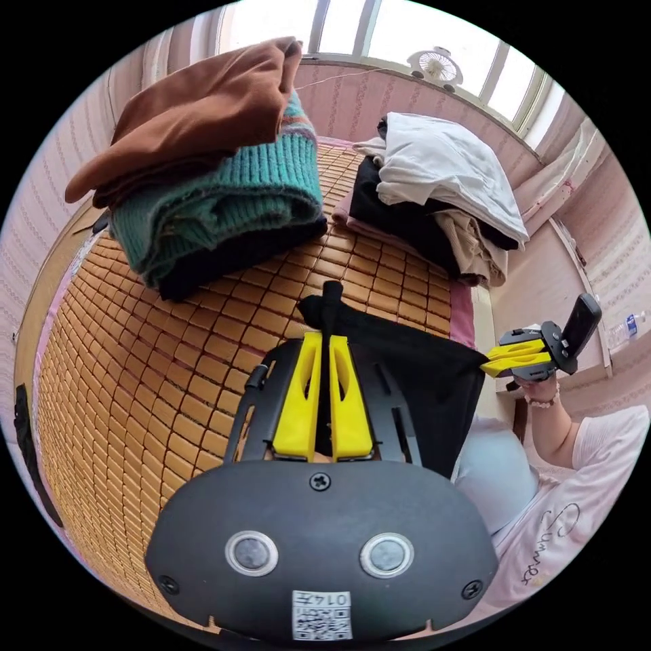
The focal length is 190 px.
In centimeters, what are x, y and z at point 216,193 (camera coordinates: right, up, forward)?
(-9.6, 12.1, 12.4)

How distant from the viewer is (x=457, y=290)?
0.972 ft

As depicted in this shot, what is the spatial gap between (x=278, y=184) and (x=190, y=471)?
33.2 cm

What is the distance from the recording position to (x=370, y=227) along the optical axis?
0.913 feet

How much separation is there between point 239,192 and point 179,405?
0.25m

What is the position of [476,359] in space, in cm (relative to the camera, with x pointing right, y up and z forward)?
(23.4, -4.1, 24.4)

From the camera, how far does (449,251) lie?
0.25 m

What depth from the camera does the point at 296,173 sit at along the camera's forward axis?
15.3 centimetres

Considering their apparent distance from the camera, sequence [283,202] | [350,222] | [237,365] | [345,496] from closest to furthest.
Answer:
[345,496], [283,202], [237,365], [350,222]

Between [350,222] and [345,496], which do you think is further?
[350,222]

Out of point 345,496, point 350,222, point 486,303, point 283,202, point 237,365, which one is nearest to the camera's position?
point 345,496

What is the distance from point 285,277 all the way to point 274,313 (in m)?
0.06

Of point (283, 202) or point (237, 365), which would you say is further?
point (237, 365)

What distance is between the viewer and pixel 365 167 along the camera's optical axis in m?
0.25

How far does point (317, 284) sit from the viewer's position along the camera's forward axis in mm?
267

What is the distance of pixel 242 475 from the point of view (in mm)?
45

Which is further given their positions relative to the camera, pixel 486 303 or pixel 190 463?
pixel 486 303

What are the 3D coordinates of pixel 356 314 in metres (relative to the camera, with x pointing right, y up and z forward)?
(0.039, 0.025, 0.255)

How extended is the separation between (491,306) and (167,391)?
174.8 centimetres

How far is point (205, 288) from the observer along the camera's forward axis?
0.25 m

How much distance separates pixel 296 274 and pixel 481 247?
0.30 meters

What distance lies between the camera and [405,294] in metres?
0.28

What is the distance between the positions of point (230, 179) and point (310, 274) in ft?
0.55
